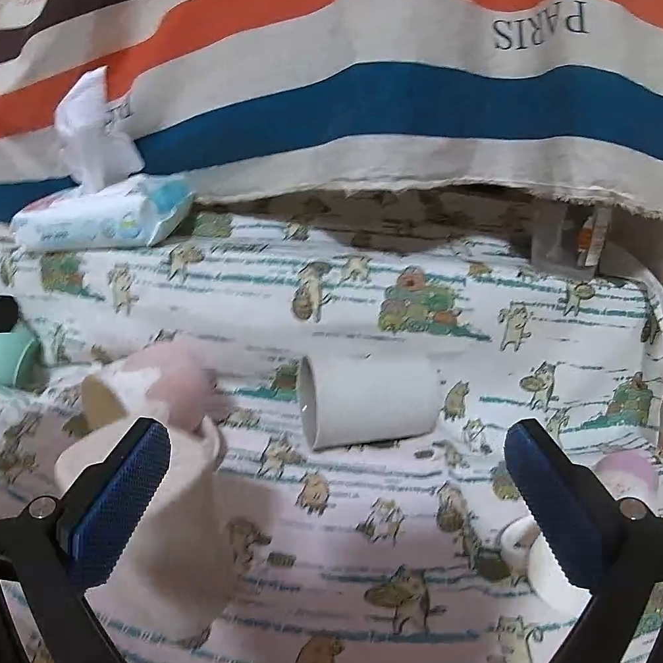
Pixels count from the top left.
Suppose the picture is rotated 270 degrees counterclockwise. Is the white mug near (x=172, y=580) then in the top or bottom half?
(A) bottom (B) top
B
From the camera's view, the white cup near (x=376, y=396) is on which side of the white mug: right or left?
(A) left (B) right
B
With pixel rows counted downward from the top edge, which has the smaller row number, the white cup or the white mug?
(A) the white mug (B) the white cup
B
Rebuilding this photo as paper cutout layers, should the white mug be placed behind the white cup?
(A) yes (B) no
B
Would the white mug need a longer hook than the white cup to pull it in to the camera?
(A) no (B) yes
A
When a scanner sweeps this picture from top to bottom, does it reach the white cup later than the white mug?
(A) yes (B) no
B
